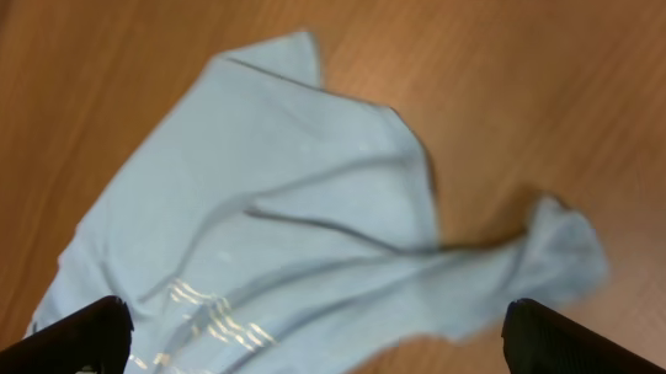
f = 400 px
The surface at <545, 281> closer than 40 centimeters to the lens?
yes
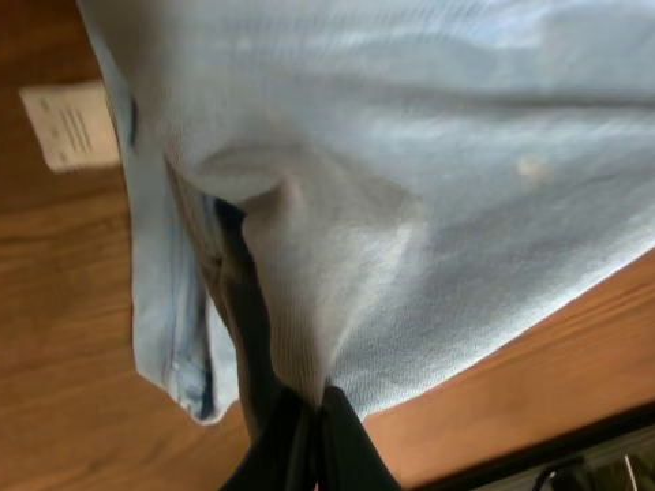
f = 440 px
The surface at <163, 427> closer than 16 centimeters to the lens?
no
